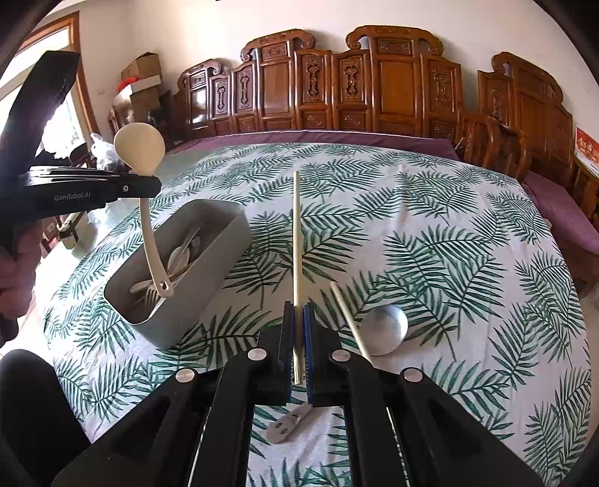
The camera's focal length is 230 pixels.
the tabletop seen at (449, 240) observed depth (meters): 0.276
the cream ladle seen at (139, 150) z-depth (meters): 0.153
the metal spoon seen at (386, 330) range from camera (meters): 0.192
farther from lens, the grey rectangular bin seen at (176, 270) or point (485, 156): point (485, 156)
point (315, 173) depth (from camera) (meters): 0.464
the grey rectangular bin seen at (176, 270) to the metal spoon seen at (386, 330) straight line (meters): 0.266
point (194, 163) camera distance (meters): 0.678
